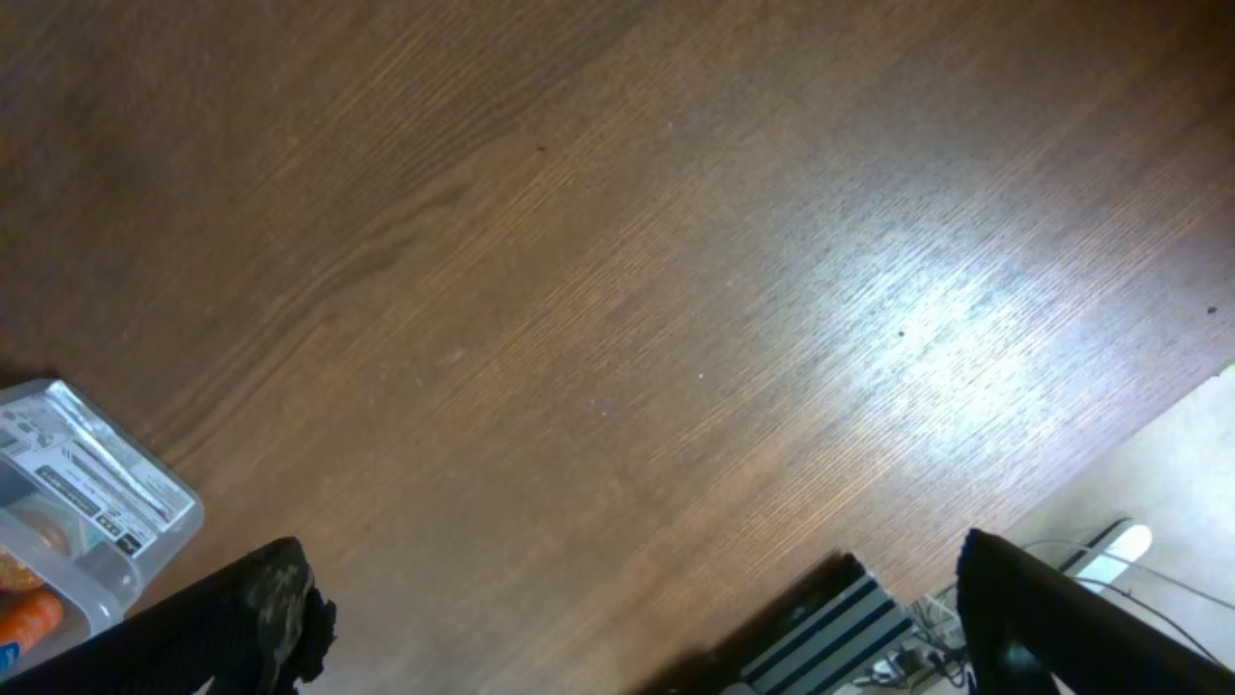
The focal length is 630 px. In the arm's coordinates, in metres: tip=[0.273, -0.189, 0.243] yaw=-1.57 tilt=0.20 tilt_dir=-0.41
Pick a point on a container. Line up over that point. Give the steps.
Container: at (101, 512)
Where the gripper would land: (577, 296)
Gap right in the image ≈ -0.224 m
Gap up in the image ≈ -0.091 m
Image right, in the arm's axes = (cos(yaw), sin(yaw)) = (cos(-1.57), sin(-1.57)) = (0.001, -1.000)
Image up, in the arm's axes = (-sin(yaw), cos(yaw)) = (1.000, 0.001)
Move = gap right × image right + gap up × image up = -0.224 × (0.001, -1.000) + (-0.091) × (1.000, 0.001) = (-0.091, 0.224) m
Goal = tip + move = (0.273, -0.189) + (-0.091, 0.224) = (0.182, 0.035) m
Distance to move = √((-0.091)² + 0.224²) = 0.242 m
Lined up to begin with (within 0.02 m)? 0.242 ≥ 0.02, so no
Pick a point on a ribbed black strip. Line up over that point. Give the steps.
Ribbed black strip: at (859, 595)
Where the gripper would land: (577, 296)
Gap right in the image ≈ 0.176 m
Gap up in the image ≈ -0.190 m
Image right, in the arm's axes = (cos(yaw), sin(yaw)) = (cos(-1.57), sin(-1.57)) = (0.001, -1.000)
Image up, in the arm's axes = (-sin(yaw), cos(yaw)) = (1.000, 0.001)
Move = gap right × image right + gap up × image up = 0.176 × (0.001, -1.000) + (-0.190) × (1.000, 0.001) = (-0.190, -0.176) m
Goal = tip + move = (0.273, -0.189) + (-0.190, -0.176) = (0.083, -0.365) m
Distance to move = √((-0.190)² + (-0.176)²) = 0.259 m
Lined up to begin with (within 0.02 m)? 0.259 ≥ 0.02, so no
